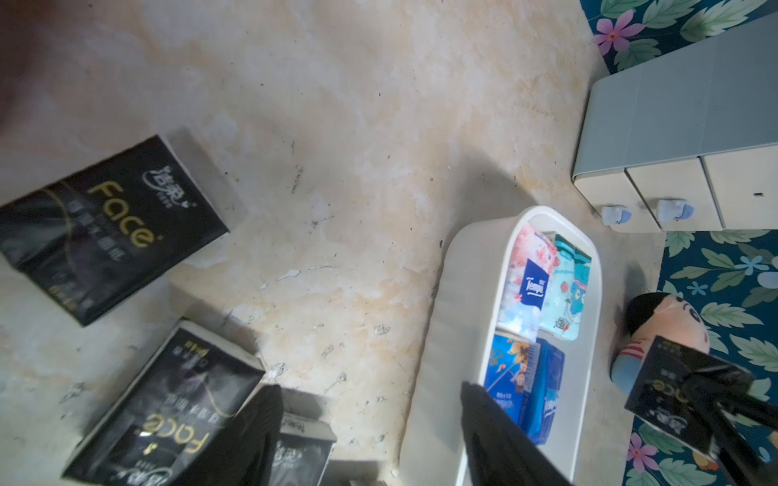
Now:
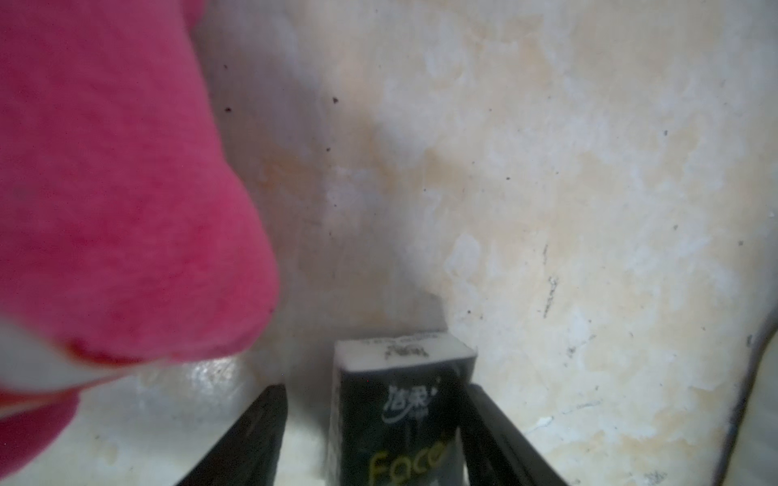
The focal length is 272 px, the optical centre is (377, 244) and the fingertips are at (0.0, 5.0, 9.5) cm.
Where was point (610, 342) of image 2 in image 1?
[344, 223]
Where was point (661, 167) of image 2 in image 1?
[377, 115]
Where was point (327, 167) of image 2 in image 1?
[87, 19]
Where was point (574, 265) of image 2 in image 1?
[316, 161]
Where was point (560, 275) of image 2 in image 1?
[304, 165]
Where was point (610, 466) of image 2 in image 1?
[348, 316]
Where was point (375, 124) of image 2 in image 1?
[141, 6]
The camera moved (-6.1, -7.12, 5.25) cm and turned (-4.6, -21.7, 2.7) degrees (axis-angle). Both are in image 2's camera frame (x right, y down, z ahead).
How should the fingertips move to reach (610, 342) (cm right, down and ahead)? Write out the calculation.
Match in image 1: (344, 223)
Lens distortion: small
With the camera's turn undone = (344, 223) rotated by (4.6, 21.7, -2.7) degrees = (447, 199)
Disparity in x = 447 − 610 = -163 px
Pixels from centre = 447 − 377 = 70 px
Depth = (focal length × move right − pixels from centre × move ahead) ÷ disparity = (272 × (-6.1) − 70 × 5.25) ÷ (-163) = (-1659.2 − 367.5) ÷ (-163) = -2026.7 ÷ (-163) = 12.4 cm
Right of the camera ≈ 10.7 cm
Down from the camera ≈ 4.2 cm
Offset = (right, down, depth) − fingertips = (10.7, 4.2, 12.4) − (0.0, 5.0, 9.5) = (10.7, -0.8, 2.9) cm
Would the fingertips close on that exact spot? no
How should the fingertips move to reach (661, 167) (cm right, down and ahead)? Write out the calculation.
Match in image 1: (377, 115)
Lens distortion: small
With the camera's turn undone = (377, 115) rotated by (4.6, 21.7, -2.7) degrees = (480, 74)
Disparity in x = 480 − 661 = -181 px
Pixels from centre = 480 − 377 = 103 px
Depth = (focal length × move right − pixels from centre × move ahead) ÷ disparity = (272 × (-6.1) − 103 × 5.25) ÷ (-181) = (-1659.2 − 540.75) ÷ (-181) = -2199.95 ÷ (-181) = 12.2 cm
Right of the camera ≈ 12.8 cm
Down from the camera ≈ -3.2 cm
Offset = (right, down, depth) − fingertips = (12.8, -3.2, 12.2) − (0.0, 5.0, 9.5) = (12.8, -8.2, 2.7) cm
Would the fingertips close on that exact spot? no
